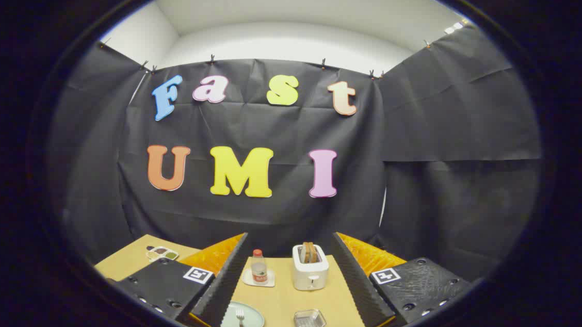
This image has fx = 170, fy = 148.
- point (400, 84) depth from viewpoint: 71.7 cm
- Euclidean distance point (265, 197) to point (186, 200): 48.1 cm
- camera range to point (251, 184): 85.5 cm
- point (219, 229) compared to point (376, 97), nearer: point (219, 229)
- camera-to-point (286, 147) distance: 89.5 cm
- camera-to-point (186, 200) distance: 80.0 cm
